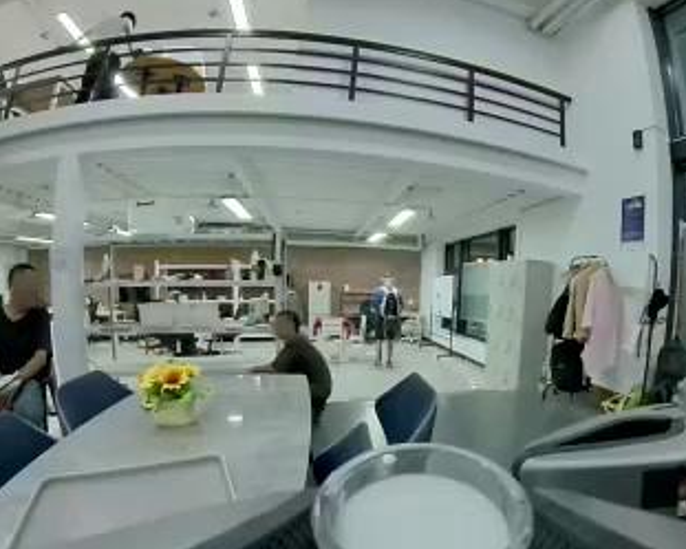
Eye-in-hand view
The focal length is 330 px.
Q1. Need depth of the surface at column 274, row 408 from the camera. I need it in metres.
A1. 1.01

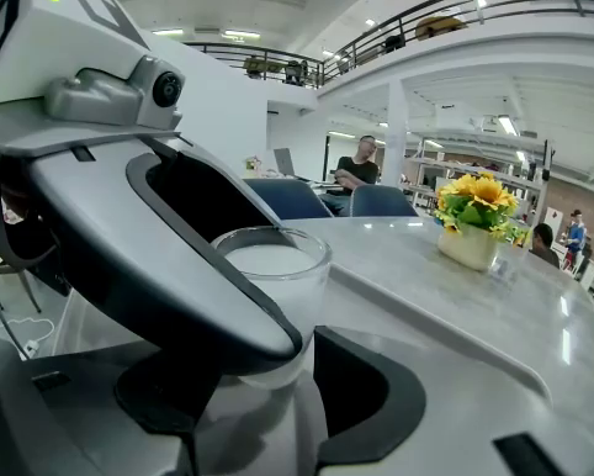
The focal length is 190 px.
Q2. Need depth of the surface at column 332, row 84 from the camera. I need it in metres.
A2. 3.37

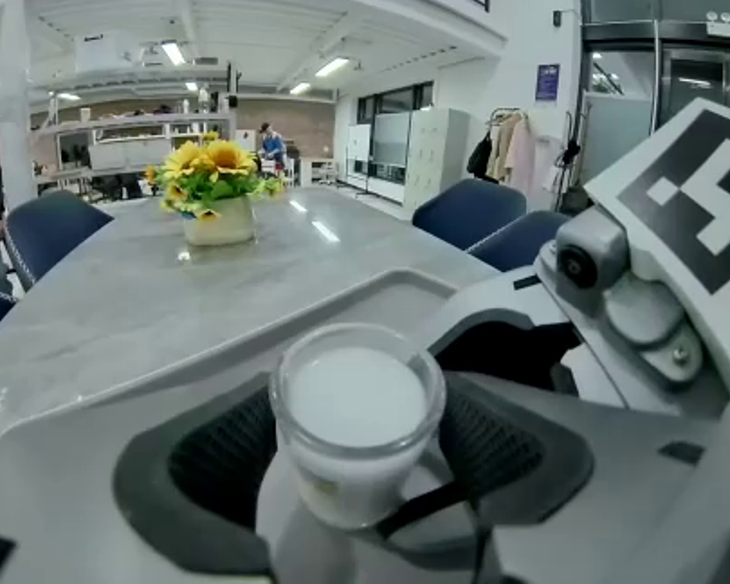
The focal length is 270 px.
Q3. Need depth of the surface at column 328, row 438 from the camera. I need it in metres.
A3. 0.07

